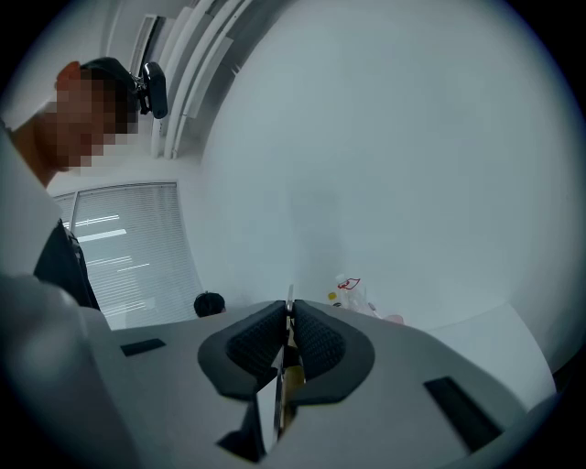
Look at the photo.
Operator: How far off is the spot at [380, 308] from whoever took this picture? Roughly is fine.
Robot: Around 37 cm.
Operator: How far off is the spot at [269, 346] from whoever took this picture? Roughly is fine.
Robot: Around 8 cm.
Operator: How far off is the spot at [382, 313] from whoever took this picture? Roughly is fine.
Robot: Around 37 cm.
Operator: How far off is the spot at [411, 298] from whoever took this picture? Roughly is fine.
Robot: Around 31 cm.
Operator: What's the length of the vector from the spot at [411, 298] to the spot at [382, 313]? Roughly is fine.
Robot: Somewhere around 11 cm.
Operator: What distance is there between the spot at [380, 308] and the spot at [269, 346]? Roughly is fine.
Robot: Around 45 cm.
